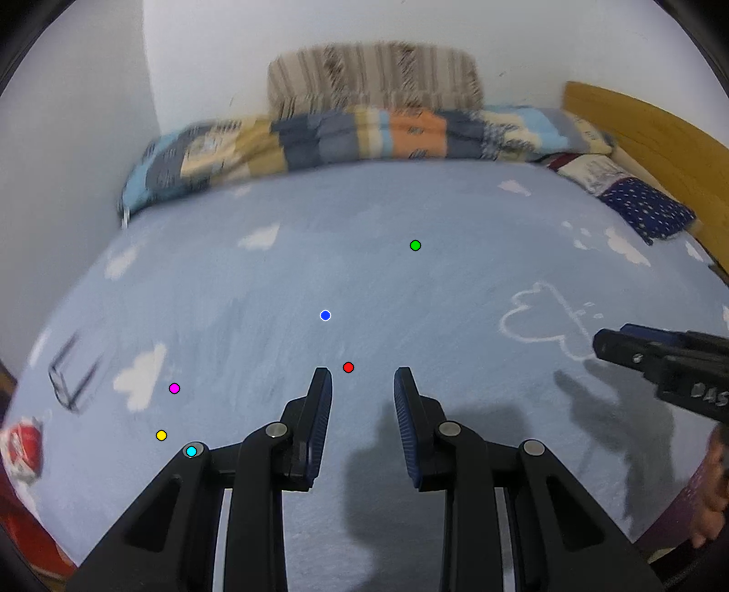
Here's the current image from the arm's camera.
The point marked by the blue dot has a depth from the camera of 30.5 cm.
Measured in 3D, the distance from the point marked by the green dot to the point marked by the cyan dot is 37.9 cm.
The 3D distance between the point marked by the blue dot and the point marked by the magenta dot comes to 19.0 cm.
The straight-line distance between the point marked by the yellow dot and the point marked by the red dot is 20.6 cm.
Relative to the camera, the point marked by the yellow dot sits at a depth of 20.0 cm.
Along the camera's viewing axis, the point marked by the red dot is 25.5 cm out.
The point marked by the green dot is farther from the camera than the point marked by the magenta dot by 15.6 cm.
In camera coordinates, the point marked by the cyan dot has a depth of 6.3 cm.
